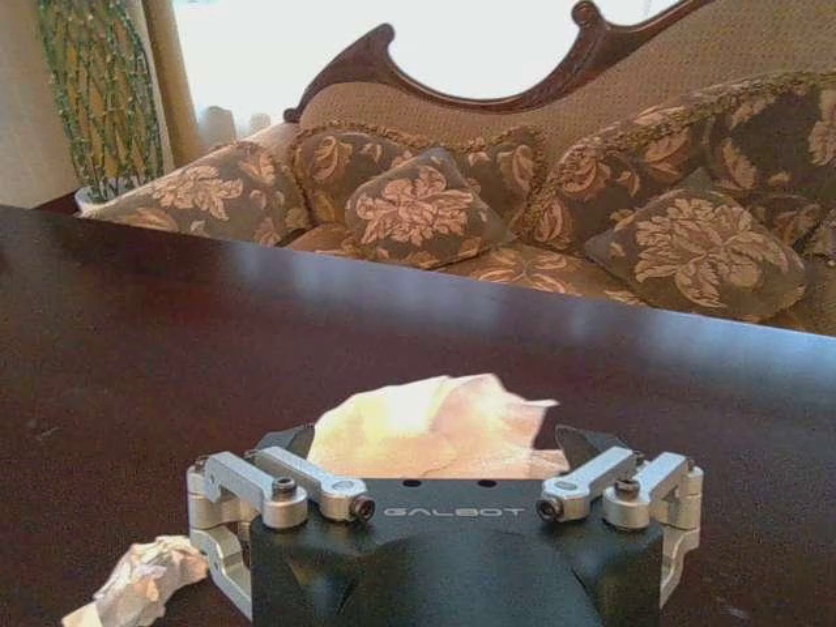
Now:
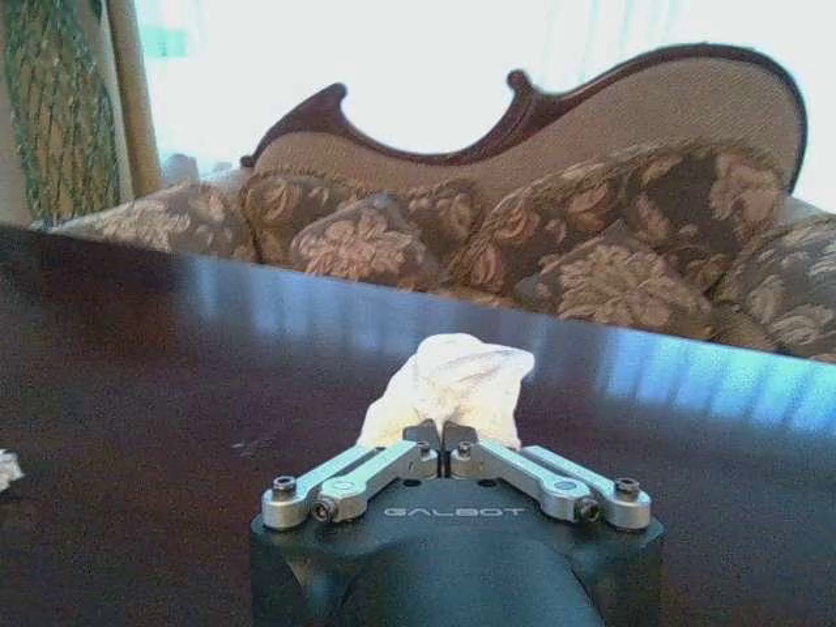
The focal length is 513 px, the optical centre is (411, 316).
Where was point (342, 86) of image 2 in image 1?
[389, 28]
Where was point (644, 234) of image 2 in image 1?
[729, 184]
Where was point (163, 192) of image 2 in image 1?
[212, 155]
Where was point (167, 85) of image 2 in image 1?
[198, 34]
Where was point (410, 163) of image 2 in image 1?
[466, 112]
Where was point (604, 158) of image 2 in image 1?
[684, 100]
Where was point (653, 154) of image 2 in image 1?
[743, 94]
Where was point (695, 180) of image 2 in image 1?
[792, 122]
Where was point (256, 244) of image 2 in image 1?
[308, 206]
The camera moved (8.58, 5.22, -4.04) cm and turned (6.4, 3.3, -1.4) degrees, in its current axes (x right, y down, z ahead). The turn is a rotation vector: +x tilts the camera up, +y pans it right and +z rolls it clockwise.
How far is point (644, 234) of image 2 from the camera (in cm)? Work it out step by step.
Same point in image 1: (729, 184)
Lens distortion: small
Corrected for the turn = (729, 184) rotated by (-6.4, -3.3, 1.4) degrees = (686, 254)
Parallax in x = 686 - 644 = 42 px
Pixels from centre = 686 - 411 = 275 px
Depth = (focal length * move right - pixels from centre * move ahead) / parallax = (513 * 8.58 - 275 * (-4.04)) / 42 = (4401.54 - (-1111)) / 42 = 5512.54 / 42 = 131.3 cm
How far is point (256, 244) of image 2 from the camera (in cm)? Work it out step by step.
Same point in image 1: (308, 206)
Lens distortion: small
Corrected for the turn = (308, 206) rotated by (-6.4, -3.3, 1.4) degrees = (281, 261)
Parallax in x = 281 - 256 = 25 px
Pixels from centre = 281 - 411 = -130 px
Depth = (focal length * move right - pixels from centre * move ahead) / parallax = (513 * 8.58 - (-130) * (-4.04)) / 25 = (4401.54 - 525.2) / 25 = 3876.34 / 25 = 155.1 cm
